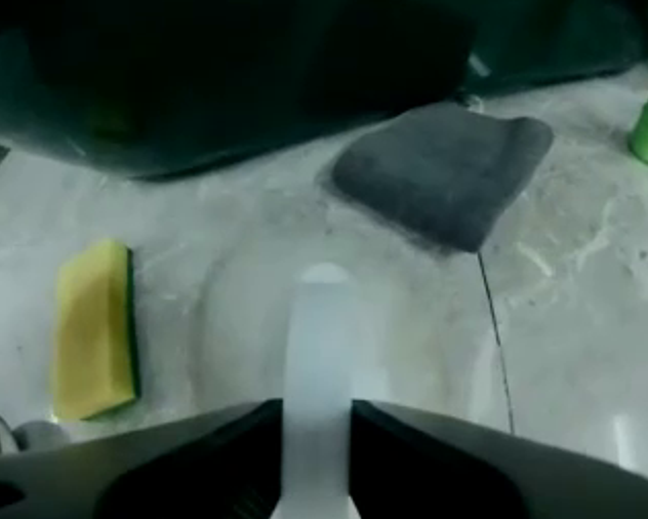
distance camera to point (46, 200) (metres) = 0.342
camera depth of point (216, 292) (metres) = 0.226
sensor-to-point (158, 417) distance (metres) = 0.192
